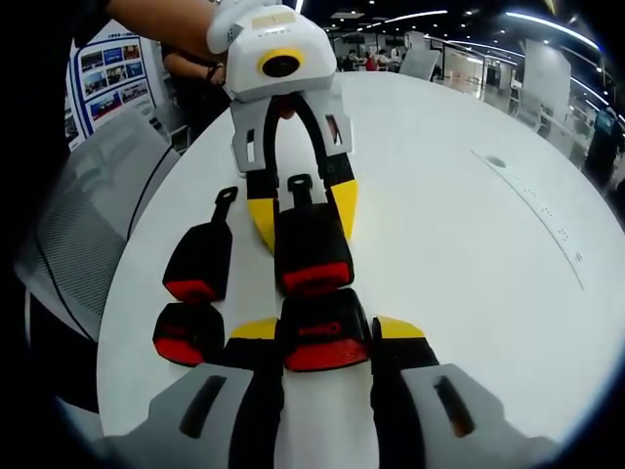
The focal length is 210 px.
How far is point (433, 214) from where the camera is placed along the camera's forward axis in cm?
18.8

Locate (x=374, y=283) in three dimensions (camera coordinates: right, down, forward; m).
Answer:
(0.042, 0.040, 0.146)

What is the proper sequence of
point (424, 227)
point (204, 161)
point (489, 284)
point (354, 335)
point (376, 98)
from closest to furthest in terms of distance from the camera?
point (354, 335) < point (489, 284) < point (424, 227) < point (204, 161) < point (376, 98)

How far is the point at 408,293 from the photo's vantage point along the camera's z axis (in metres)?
0.137

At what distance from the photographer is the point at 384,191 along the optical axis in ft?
0.720

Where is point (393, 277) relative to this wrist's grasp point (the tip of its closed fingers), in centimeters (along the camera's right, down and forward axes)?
(5.3, -2.5, 2.2)

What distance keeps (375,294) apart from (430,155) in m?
0.248

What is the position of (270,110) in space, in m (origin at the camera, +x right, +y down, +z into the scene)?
(-0.038, -0.095, 0.142)

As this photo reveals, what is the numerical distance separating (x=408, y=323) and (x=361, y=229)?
0.348 feet

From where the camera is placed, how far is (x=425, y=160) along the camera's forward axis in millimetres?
263

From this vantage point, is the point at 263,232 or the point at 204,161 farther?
the point at 204,161

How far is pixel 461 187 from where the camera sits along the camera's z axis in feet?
0.707

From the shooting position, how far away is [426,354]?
66 millimetres

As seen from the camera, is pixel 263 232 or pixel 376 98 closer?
pixel 263 232

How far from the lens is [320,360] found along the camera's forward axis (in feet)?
0.313

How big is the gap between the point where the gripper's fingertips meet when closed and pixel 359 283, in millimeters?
41

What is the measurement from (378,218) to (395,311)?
9.3 centimetres

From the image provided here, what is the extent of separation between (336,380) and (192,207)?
0.263 m

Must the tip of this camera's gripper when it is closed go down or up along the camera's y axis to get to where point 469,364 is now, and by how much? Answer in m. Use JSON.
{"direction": "down", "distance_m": 0.030}

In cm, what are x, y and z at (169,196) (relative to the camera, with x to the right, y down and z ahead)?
(-25.4, -5.7, 28.2)

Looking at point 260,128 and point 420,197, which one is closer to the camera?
point 260,128

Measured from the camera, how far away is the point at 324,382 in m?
0.102

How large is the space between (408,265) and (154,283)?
9.76 inches

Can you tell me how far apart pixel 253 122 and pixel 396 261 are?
0.156 meters

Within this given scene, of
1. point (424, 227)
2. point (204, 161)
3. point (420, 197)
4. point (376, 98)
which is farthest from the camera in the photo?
point (376, 98)

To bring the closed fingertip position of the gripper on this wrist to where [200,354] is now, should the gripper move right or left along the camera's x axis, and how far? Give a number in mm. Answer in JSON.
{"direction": "left", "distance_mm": 77}

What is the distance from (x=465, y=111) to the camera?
0.452m
